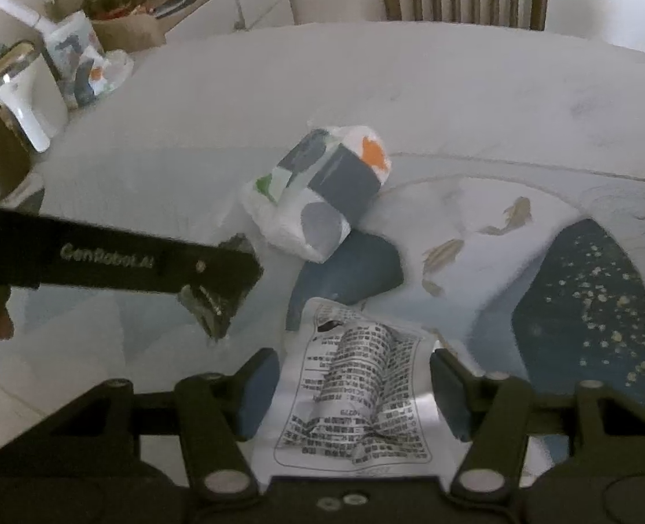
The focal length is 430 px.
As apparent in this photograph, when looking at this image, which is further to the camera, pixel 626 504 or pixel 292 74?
pixel 292 74

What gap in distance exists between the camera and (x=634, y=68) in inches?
15.44

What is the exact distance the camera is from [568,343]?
0.745 feet

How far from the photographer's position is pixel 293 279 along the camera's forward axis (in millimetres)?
298

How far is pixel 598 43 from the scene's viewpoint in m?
0.437

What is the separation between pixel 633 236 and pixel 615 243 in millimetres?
20

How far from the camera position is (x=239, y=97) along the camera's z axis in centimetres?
47.7

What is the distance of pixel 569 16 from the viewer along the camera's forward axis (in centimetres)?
90.7

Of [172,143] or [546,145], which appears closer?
[546,145]

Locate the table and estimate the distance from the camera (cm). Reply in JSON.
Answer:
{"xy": [482, 93], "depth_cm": 39.6}

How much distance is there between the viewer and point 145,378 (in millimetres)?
270

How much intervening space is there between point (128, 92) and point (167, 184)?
0.945ft

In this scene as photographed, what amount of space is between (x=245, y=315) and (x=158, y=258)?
6.28 inches

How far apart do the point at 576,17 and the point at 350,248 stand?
43.93 inches

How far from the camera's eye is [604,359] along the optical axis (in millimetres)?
214

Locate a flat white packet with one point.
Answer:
[360, 388]

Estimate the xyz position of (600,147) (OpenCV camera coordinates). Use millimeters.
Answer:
(249, -104, 321)

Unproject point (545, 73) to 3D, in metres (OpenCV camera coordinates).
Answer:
(0.247, -0.212, 0.404)

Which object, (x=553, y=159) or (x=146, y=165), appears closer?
(x=553, y=159)
